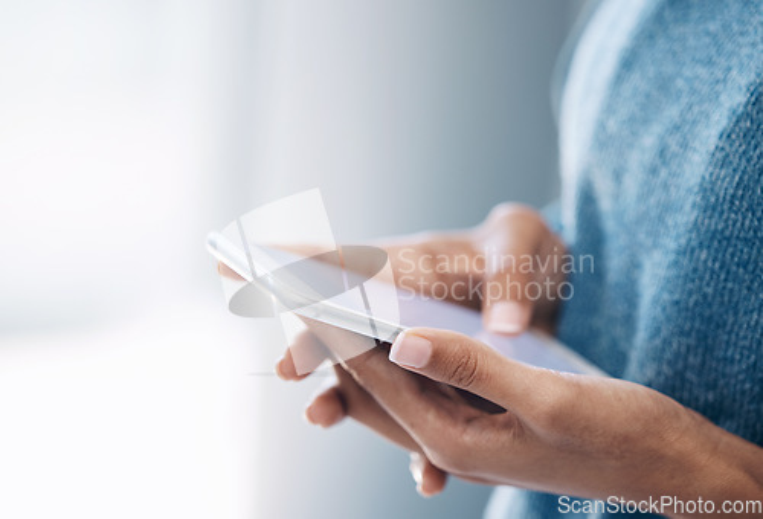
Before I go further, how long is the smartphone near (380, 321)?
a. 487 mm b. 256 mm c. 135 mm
c
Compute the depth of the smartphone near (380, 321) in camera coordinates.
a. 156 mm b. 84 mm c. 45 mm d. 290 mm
d
